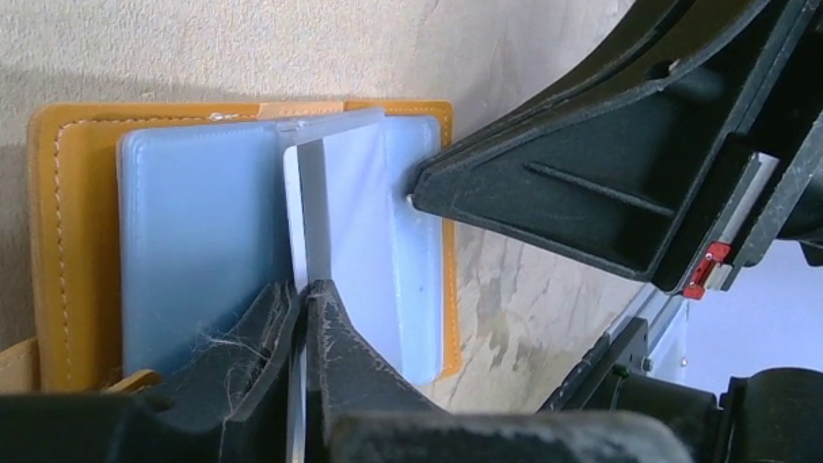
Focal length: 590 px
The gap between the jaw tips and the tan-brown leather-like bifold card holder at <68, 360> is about 5.9 cm.
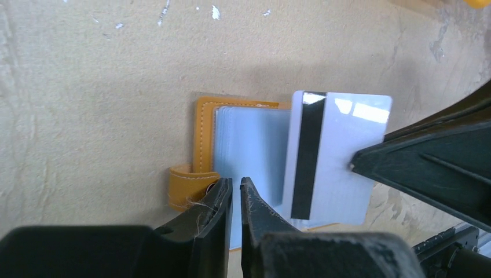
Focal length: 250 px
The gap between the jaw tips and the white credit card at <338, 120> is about 7.0 cm.
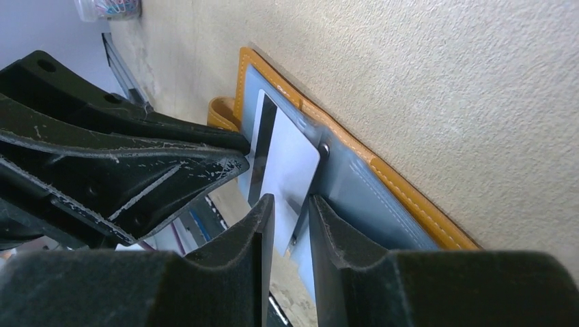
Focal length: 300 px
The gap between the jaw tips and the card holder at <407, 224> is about 6.2 cm.
